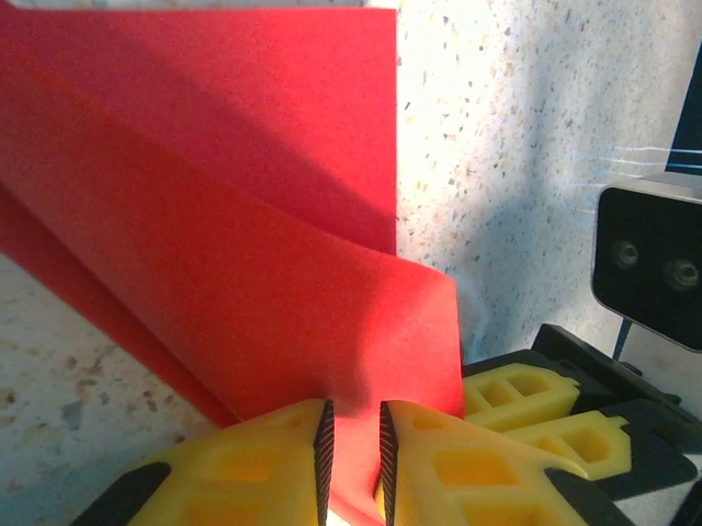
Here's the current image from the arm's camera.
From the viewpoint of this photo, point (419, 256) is 12.1 cm away.
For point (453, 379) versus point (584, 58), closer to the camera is point (453, 379).
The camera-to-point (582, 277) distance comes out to 29.2 cm.
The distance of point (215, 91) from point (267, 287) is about 3.2 cm.
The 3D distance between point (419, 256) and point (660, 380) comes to 9.5 cm.
